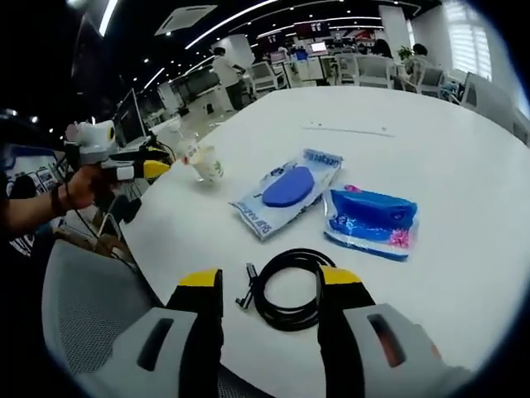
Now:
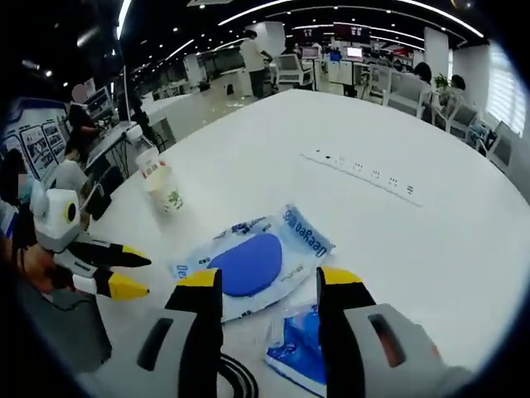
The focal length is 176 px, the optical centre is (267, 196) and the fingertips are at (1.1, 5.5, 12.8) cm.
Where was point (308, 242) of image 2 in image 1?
[325, 162]
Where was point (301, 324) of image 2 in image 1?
[346, 195]
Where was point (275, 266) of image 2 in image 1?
[309, 181]
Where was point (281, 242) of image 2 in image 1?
[308, 168]
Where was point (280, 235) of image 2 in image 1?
[306, 165]
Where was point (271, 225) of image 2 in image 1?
[297, 163]
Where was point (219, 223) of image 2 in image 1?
[258, 174]
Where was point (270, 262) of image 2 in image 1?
[305, 180]
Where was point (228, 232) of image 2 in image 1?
[268, 176]
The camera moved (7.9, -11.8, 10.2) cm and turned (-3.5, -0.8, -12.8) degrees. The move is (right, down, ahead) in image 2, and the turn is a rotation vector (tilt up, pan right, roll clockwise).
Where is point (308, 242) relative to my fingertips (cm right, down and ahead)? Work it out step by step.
In image 1: (325, 162)
Lens distortion: small
Without the rotation = (325, 162) rotated by (3.5, 0.8, 12.8) degrees = (336, 165)
Parallax in y = 165 - 242 = -77 px
Pixels from centre = 165 - 196 = -31 px
Depth = (focal length * move down - pixels from centre * move ahead) / parallax = (176 * (-11.8) - (-31) * 10.2) / (-77) = (-2076.8 - (-316.2)) / (-77) = -1760.6 / (-77) = 22.9 cm
Right of the camera ~ 5.5 cm
Down from the camera ~ 6.1 cm
From the fingertips = (right, down, depth) - fingertips = (5.5, 6.1, 22.9) - (1.1, 5.5, 12.8) = (4.4, 0.6, 10.1) cm
If I closed now, would that point be between the fingertips? no
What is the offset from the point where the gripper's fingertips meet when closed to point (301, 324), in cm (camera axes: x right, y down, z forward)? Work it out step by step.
In image 1: (346, 195)
Lens distortion: too large to triangulate
Estimated depth ~ 13.4 cm
Right of the camera ~ 3.2 cm
Down from the camera ~ 12.3 cm
From the fingertips = (right, down, depth) - fingertips = (3.2, 12.3, 13.4) - (1.1, 5.5, 12.8) = (2.1, 6.8, 0.6) cm
If I closed now, would that point be between the fingertips? no
